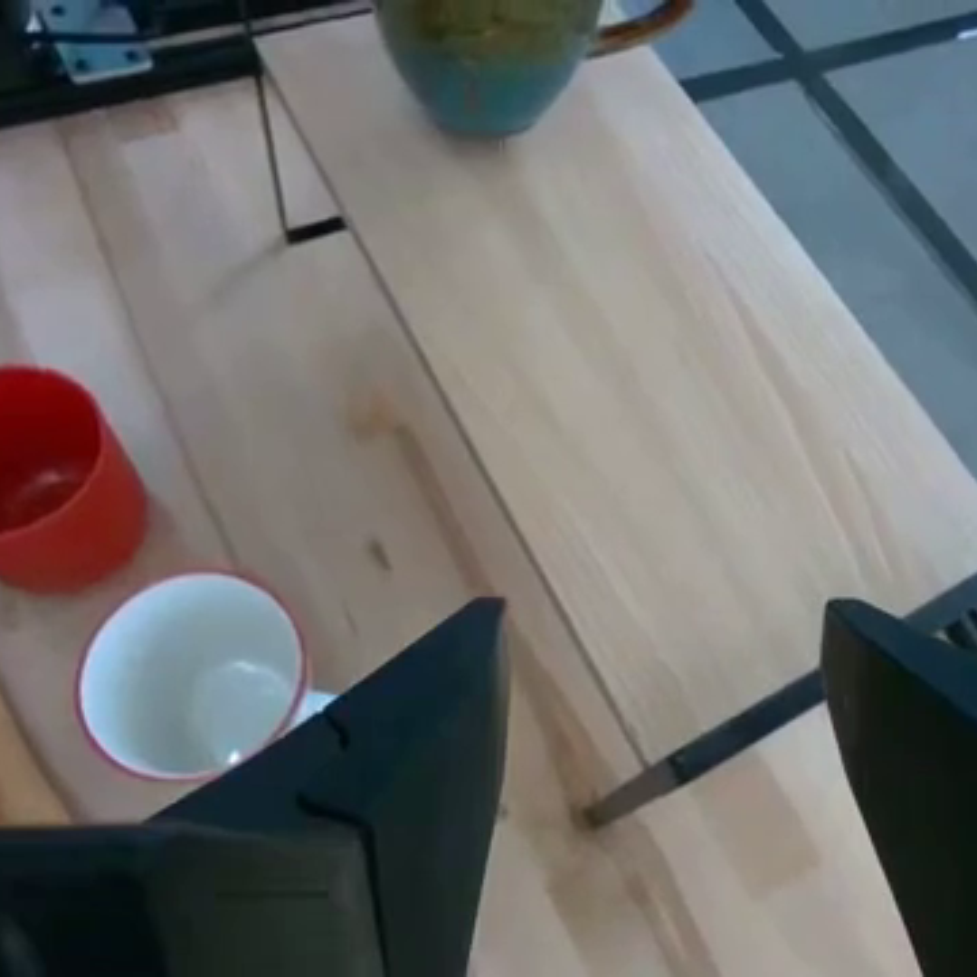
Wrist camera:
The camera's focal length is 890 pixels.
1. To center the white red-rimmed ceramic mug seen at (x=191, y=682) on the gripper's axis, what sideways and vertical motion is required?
left: 21 cm, then down: 18 cm
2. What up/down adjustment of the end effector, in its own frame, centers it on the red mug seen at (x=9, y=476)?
down: 9 cm
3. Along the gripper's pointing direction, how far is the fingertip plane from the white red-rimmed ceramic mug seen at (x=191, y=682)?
27 cm
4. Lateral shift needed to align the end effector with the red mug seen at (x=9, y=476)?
left: 31 cm
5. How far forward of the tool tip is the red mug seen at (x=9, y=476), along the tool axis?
31 cm
